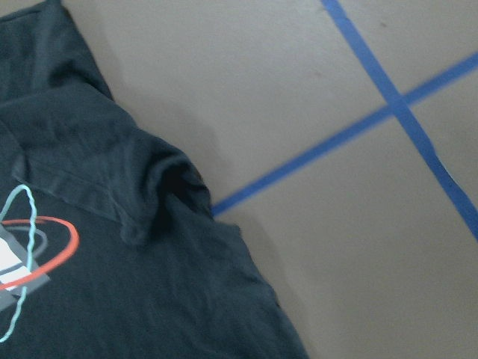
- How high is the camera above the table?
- 26.0 cm.
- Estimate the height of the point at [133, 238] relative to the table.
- 1.9 cm.
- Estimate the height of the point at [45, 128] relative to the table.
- 3.0 cm.
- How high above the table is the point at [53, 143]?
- 1.7 cm.
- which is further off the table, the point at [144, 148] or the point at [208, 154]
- The point at [144, 148].
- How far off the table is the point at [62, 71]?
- 2.3 cm.
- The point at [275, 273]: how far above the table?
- 0.0 cm.
